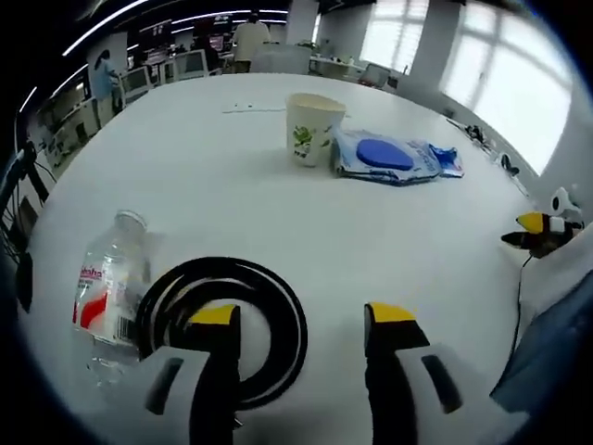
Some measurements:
Prompt: In this picture, how far from the camera is the paper cup seen at [313, 130]? Round it. Spell it out.
Response: eight inches

Prompt: Measure how far the blue wipes packet seen at [390, 158] and the paper cup seen at [313, 130] are from each other. Round it. Spell it out.
Response: six inches

Prompt: please estimate depth for point [172, 307]
Round it. Spell it out.
Response: four inches

Prompt: Could you estimate how far the blue wipes packet seen at [390, 158] is from the camera? Round it. Spell it out.
Response: eleven inches

